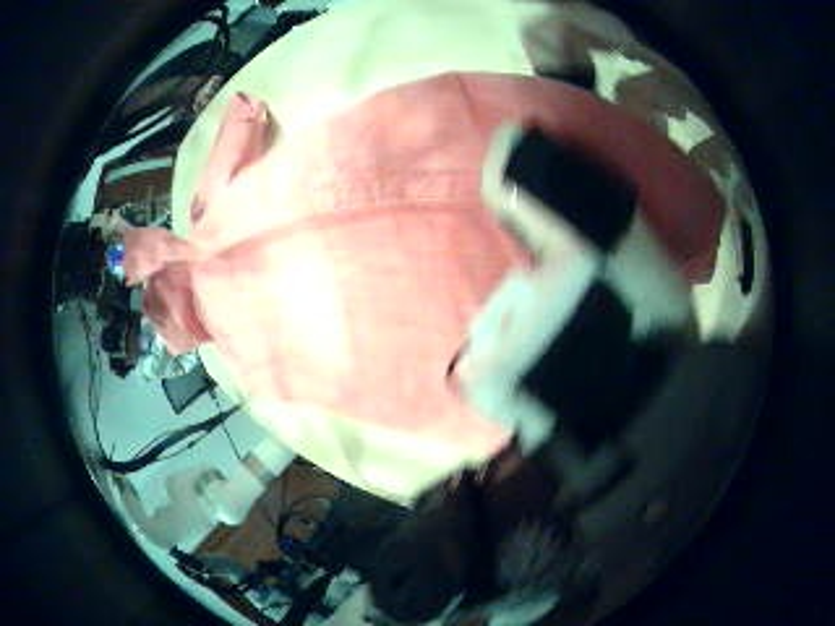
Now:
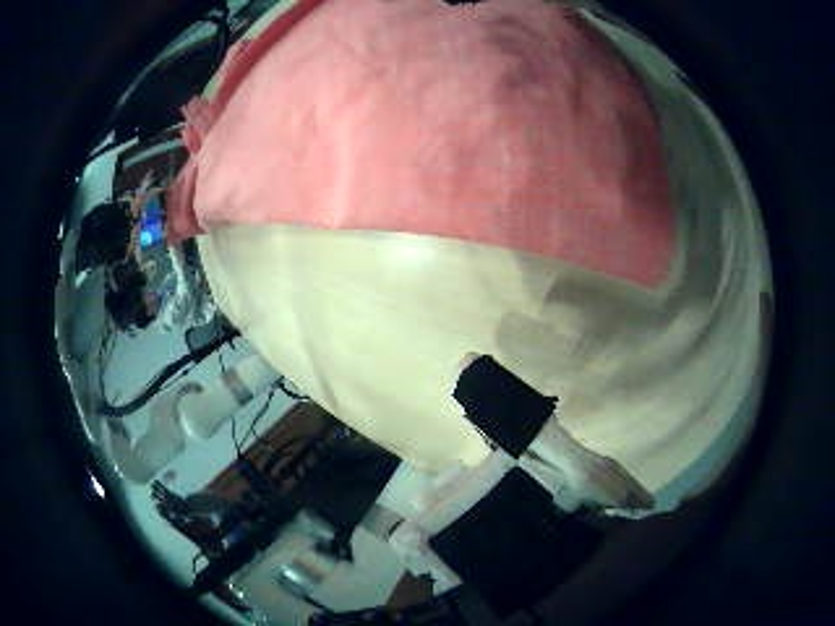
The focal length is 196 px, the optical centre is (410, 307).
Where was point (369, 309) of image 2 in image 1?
[441, 462]
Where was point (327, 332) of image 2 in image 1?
[393, 463]
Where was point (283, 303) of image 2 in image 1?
[341, 438]
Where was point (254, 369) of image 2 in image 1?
[271, 452]
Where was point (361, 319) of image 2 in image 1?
[432, 465]
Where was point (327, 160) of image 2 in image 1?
[435, 415]
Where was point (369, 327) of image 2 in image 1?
[437, 468]
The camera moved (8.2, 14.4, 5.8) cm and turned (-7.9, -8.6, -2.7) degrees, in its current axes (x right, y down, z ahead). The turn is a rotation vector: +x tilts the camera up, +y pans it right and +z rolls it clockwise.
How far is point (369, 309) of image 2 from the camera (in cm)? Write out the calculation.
Match in image 1: (441, 462)
Lens distortion: too large to triangulate
Estimated depth ≈ 13.5 cm
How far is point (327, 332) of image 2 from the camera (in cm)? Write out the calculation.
Match in image 1: (393, 463)
Lens distortion: too large to triangulate
Estimated depth ≈ 17.8 cm
